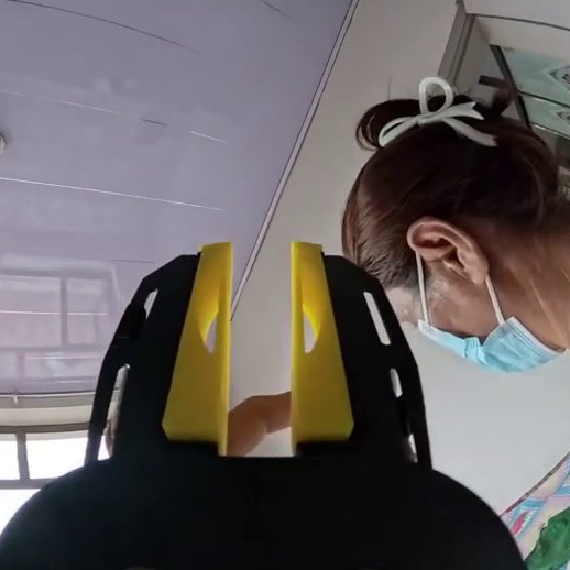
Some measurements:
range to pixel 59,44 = 0.9 m
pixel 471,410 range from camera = 1.3 m
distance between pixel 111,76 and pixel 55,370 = 2.2 m
